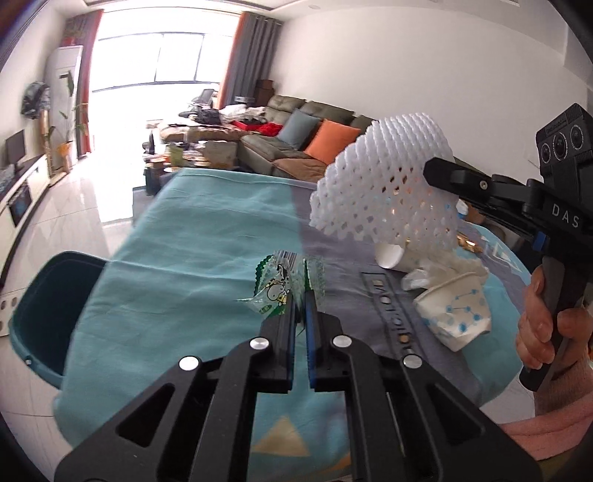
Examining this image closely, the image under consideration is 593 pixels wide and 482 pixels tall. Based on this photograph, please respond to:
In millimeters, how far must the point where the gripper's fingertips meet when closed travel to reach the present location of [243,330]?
65

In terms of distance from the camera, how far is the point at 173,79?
324.8 cm

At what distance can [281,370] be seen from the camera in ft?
0.22

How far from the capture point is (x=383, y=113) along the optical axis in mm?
1820

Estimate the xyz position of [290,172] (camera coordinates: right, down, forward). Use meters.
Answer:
(-0.062, -0.482, 1.616)

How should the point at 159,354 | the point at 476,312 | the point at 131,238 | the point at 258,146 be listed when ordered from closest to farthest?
1. the point at 159,354
2. the point at 476,312
3. the point at 131,238
4. the point at 258,146

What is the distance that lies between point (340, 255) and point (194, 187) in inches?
9.41

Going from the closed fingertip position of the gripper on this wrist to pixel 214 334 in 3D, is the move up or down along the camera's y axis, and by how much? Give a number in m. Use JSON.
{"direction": "down", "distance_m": 0.037}

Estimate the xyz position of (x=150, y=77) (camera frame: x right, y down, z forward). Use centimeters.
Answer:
(-293.2, -319.5, 290.2)

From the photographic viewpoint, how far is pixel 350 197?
0.14 metres

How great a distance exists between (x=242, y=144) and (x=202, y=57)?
10.830 feet

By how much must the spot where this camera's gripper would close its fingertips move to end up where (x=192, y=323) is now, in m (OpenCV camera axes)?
(-0.082, 0.030, 0.023)

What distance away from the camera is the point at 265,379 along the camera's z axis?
0.205ft

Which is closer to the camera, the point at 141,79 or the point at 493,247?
the point at 493,247

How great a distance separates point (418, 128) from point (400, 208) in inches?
2.39

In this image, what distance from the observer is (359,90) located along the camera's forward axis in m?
1.95

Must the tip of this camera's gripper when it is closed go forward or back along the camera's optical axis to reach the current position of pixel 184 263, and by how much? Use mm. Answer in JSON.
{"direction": "forward", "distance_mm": 73}

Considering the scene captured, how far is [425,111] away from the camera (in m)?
1.48

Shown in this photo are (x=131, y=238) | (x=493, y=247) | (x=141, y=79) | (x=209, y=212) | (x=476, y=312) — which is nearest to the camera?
(x=476, y=312)

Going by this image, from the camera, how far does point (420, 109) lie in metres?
1.52

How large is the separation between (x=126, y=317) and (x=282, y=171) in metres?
1.66

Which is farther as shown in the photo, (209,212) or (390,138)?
(209,212)

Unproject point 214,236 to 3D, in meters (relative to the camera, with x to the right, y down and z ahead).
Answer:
(-0.097, -0.003, 0.250)

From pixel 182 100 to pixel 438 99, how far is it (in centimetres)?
448.7

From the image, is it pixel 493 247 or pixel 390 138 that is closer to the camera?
pixel 390 138

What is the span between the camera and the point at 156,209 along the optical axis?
25.5cm

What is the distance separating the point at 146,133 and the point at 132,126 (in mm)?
545
